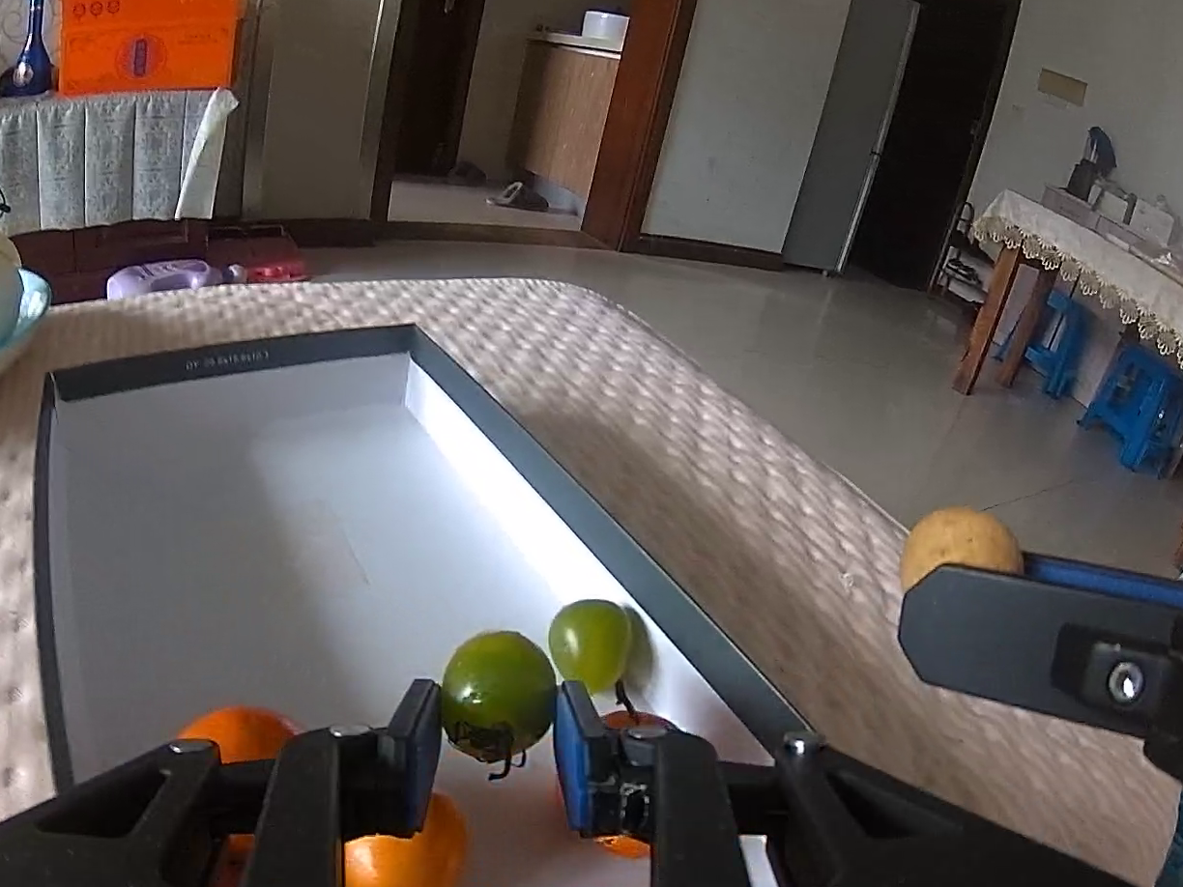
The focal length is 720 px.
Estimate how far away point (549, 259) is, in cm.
231.3
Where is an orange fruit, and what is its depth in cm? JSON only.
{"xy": [380, 863], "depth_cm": 14.1}
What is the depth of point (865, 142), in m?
2.618
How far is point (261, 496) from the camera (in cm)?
27.2
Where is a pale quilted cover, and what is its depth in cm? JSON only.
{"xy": [702, 484], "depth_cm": 34.0}
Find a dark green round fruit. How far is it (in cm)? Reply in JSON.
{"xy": [498, 684], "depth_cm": 13.8}
